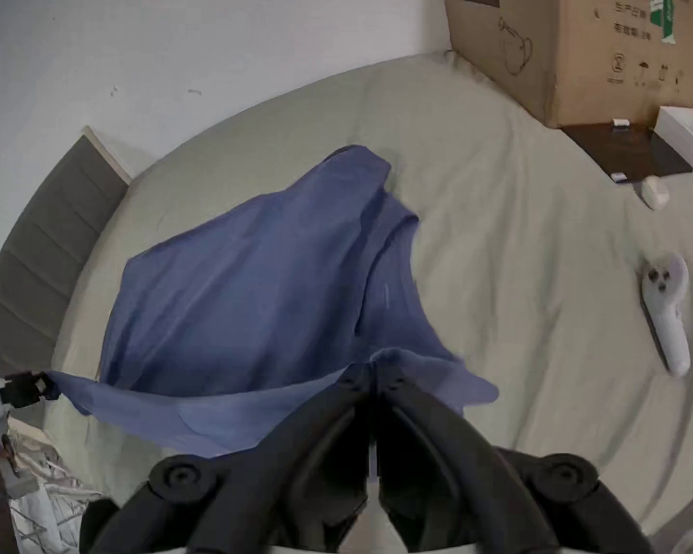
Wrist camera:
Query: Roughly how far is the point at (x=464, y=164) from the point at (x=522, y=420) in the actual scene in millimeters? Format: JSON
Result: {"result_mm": 337}
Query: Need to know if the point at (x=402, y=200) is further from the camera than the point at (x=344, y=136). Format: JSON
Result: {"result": false}
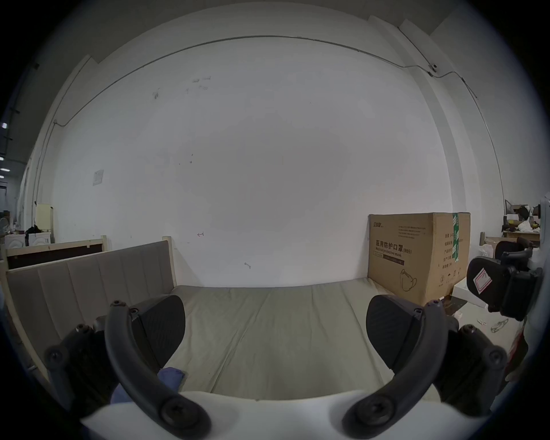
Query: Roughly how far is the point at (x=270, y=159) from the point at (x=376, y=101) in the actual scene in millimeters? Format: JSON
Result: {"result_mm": 1239}
